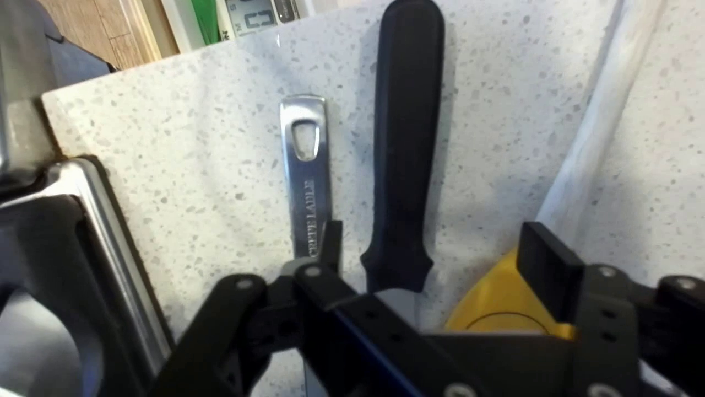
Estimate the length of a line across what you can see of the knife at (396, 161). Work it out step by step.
True span ≈ 2.6 cm
Endpoints: (374, 160), (431, 163)
Apparent span = sqrt((431 - 374)^2 + (163 - 160)^2) = 57 px
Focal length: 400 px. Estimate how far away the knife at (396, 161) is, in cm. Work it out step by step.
Distance = focal length * true span / apparent span = 400 * 2.6 / 57 = 18.2 cm
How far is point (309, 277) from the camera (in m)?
0.117
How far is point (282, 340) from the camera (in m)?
0.116
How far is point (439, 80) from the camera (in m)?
0.181
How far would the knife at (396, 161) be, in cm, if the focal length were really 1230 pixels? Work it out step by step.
Distance = focal length * true span / apparent span = 1230 * 2.6 / 57 = 56.1 cm
